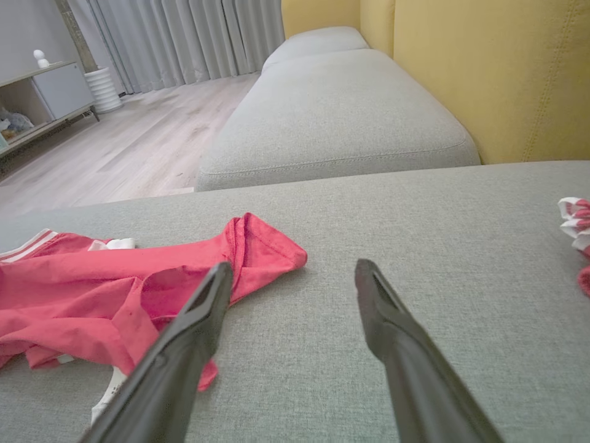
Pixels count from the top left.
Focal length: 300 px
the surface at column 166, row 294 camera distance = 8.6 inches.
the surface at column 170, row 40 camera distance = 130.5 inches.
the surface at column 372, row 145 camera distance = 22.0 inches.
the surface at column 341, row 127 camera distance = 24.0 inches.
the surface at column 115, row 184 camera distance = 58.7 inches.
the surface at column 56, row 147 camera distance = 88.1 inches.
